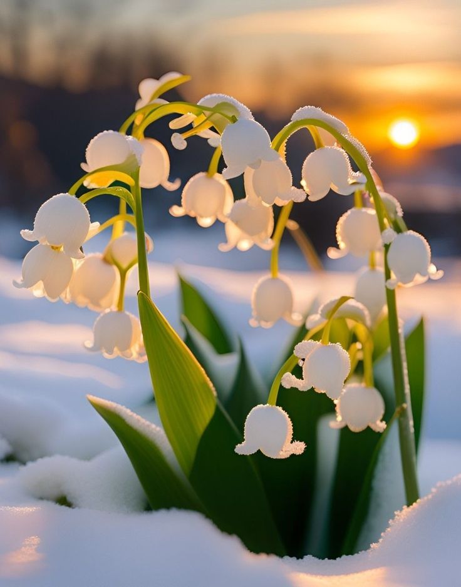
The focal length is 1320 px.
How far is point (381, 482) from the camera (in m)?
0.236
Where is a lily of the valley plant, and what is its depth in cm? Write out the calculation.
Position in the image: (323, 358)
Endpoints: (143, 80), (346, 549)
Size in pixels = √((346 - 143)² + (549 - 80)²) = 511 px
Actual size ≈ 8.9 cm
Depth = focal length × actual size / size in pixels = 1320 × 8.9 / 511 = 23.0 cm
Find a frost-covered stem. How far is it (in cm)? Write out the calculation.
Position in the image: (393, 309)
Endpoints: (324, 121), (418, 497)
Size in pixels = √((418 - 324)² + (497 - 121)²) = 388 px
Actual size ≈ 6.6 cm
Depth = focal length × actual size / size in pixels = 1320 × 6.6 / 388 = 22.5 cm
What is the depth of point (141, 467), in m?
0.226
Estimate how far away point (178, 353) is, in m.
0.216
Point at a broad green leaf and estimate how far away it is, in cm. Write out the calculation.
Position in the image: (205, 437)
Endpoints: (138, 296), (262, 550)
Size in pixels = √((262 - 138)² + (550 - 296)²) = 283 px
Actual size ≈ 4.8 cm
Depth = focal length × actual size / size in pixels = 1320 × 4.8 / 283 = 22.4 cm
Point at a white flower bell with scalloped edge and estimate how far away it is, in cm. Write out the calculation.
Position in the image: (62, 224)
Endpoints: (21, 230), (98, 226)
Size in pixels = √((98 - 21)² + (230 - 226)²) = 77 px
Actual size ≈ 1.2 cm
Depth = focal length × actual size / size in pixels = 1320 × 1.2 / 77 = 20.6 cm
